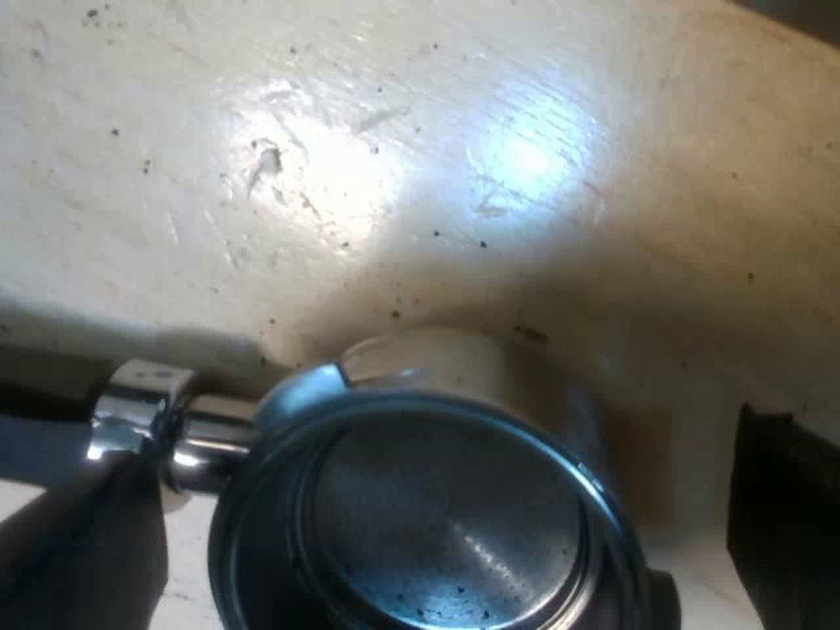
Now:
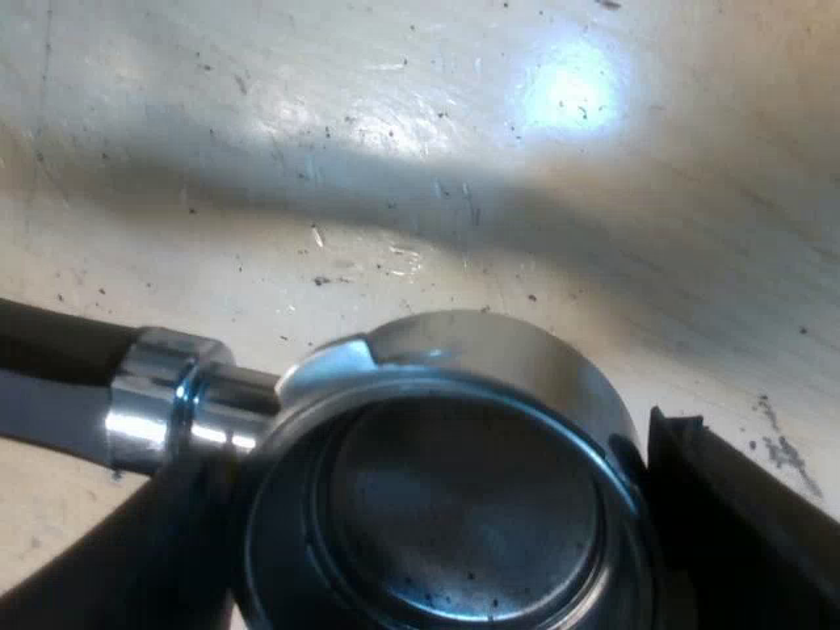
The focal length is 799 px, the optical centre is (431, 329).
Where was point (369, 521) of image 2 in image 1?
moved
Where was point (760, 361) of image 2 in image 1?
out of view
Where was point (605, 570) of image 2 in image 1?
moved
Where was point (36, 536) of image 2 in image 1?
out of view
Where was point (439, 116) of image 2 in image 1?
hidden
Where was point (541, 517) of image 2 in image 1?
moved
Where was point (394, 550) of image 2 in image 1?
moved
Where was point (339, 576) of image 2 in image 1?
moved
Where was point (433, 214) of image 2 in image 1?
hidden
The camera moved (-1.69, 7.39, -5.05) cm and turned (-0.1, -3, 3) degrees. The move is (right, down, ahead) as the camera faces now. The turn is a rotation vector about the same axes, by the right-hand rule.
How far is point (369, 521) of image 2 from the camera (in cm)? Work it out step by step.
Same point in image 1: it moved, so can't triangulate
Estimated depth: about 13.4 cm
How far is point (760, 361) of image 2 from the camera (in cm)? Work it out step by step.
Same point in image 1: out of view, so can't triangulate
Estimated depth: about 20.2 cm
